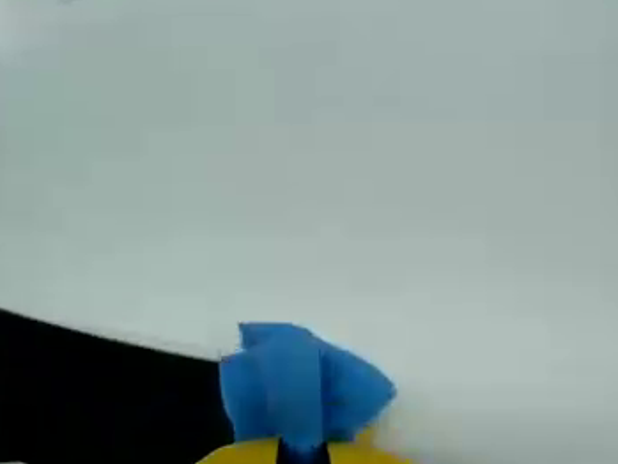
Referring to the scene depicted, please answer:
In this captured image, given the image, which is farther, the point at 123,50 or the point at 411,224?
the point at 123,50

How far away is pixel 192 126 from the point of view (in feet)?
0.655

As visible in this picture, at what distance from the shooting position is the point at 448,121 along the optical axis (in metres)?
0.184

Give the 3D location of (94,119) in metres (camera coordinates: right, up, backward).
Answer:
(-0.144, 0.081, -0.218)

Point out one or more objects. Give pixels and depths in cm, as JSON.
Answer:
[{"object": "blue cloth", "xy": [300, 385], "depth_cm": 10.6}]

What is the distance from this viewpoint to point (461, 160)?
0.570 ft

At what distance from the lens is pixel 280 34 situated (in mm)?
228

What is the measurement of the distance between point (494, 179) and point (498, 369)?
0.295 ft

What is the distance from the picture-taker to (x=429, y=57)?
0.677 ft

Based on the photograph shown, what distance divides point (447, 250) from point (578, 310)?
0.235 feet

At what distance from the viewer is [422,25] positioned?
8.71 inches

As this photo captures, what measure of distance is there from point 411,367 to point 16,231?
243 millimetres

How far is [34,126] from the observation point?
0.231 metres

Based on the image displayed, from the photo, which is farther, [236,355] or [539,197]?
[539,197]

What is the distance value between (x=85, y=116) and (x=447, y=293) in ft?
0.824

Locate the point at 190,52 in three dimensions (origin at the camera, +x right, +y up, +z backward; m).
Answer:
(-0.080, 0.128, -0.232)

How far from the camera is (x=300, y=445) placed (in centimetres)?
9.8

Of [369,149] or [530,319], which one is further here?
[369,149]
